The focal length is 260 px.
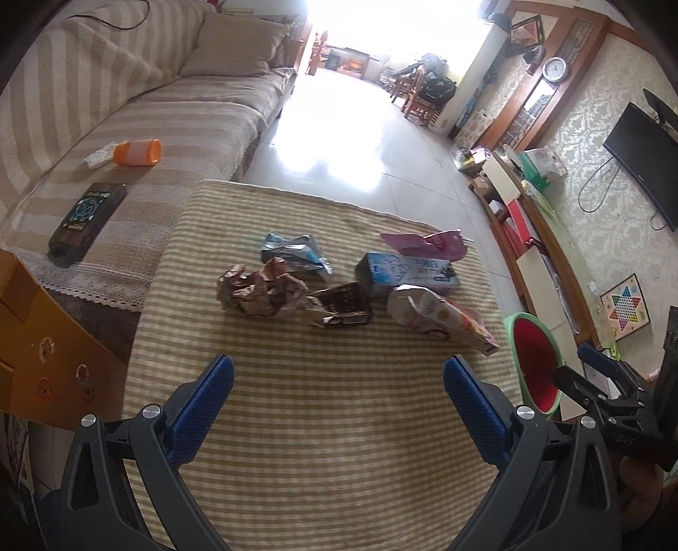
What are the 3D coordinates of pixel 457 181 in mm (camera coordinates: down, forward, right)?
(-831, 1810, 934)

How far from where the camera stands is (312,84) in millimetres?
2242

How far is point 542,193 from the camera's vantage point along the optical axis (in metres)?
1.422

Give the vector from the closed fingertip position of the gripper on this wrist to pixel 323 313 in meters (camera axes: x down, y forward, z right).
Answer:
(-0.007, 0.132, -0.016)

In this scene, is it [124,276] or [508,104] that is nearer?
[124,276]

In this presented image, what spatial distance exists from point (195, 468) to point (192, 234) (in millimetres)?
272

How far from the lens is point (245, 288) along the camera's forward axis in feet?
0.781

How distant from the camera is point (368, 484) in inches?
8.09

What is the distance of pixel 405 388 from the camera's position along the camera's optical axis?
0.281 metres

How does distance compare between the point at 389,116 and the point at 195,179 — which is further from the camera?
the point at 389,116

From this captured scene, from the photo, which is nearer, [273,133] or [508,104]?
[273,133]

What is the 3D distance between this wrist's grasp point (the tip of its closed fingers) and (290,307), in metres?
0.140

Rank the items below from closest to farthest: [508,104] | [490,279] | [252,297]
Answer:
[252,297] < [490,279] < [508,104]

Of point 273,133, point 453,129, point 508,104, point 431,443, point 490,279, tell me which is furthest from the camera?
point 453,129

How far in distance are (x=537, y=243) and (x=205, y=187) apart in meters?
1.563

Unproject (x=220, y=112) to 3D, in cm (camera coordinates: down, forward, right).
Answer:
(-53.5, 61.0, -36.5)

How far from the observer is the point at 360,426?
240 millimetres

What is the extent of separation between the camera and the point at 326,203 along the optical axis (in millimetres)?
408

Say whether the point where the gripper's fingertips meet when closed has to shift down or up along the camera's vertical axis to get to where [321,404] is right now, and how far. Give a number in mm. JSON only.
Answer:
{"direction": "down", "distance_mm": 84}

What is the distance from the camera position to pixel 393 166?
155.3 cm

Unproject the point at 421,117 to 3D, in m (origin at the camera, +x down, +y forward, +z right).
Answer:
(-1.922, 2.423, 0.939)

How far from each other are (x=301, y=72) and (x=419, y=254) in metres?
2.934

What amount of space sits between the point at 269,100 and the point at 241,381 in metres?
1.082

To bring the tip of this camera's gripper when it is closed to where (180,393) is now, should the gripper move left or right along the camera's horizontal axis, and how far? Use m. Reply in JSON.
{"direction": "left", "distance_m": 0.056}

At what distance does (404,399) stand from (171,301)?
0.282 metres

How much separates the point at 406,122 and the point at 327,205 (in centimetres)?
259.4

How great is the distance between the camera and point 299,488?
0.615 ft
